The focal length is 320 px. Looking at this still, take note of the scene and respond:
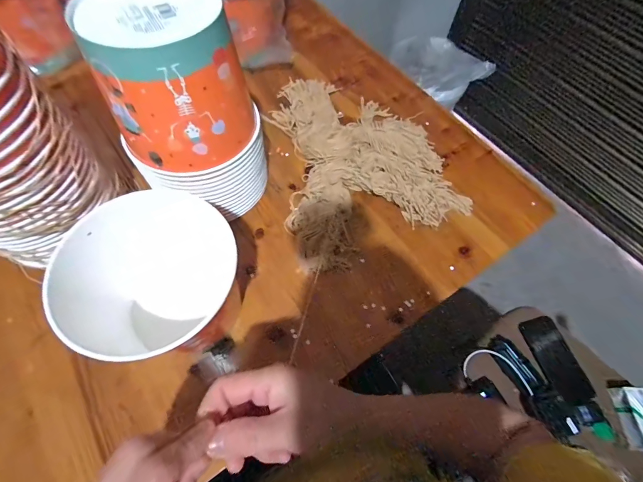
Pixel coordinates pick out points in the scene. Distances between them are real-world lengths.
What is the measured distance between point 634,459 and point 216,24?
0.93 m

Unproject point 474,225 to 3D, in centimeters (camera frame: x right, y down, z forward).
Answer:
(22.9, -2.3, 47.9)

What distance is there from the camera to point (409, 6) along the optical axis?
3.744 ft

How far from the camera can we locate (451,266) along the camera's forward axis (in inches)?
17.85

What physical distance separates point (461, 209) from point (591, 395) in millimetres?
503

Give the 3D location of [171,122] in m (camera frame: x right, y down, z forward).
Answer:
(-0.146, -0.115, 0.311)

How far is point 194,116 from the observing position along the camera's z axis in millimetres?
313

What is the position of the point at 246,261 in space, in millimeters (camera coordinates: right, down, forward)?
(-103, 29, 438)

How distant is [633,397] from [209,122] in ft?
2.91

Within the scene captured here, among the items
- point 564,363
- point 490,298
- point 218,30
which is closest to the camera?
point 218,30

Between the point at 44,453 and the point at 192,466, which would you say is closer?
the point at 192,466

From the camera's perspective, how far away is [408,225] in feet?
1.56

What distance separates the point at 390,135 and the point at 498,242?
9.22 inches

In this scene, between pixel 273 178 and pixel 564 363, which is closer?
pixel 273 178

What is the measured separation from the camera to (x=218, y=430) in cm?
20.7

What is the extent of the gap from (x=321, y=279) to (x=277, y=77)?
1.329 feet

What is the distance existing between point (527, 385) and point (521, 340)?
8.9cm

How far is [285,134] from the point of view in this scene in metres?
0.54

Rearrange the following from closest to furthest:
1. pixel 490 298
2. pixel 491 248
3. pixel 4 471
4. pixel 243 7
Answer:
pixel 4 471 < pixel 491 248 < pixel 243 7 < pixel 490 298

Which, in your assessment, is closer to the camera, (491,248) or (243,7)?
(491,248)

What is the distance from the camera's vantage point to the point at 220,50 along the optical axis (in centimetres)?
29.9

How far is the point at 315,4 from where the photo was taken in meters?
0.75

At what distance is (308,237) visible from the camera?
0.43 m
